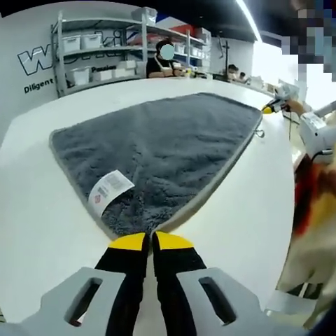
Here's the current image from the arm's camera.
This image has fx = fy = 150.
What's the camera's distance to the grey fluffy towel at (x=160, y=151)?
roughly 9.1 inches
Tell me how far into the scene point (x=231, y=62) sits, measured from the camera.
roughly 187.2 inches
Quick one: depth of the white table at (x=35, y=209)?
roughly 4.9 inches
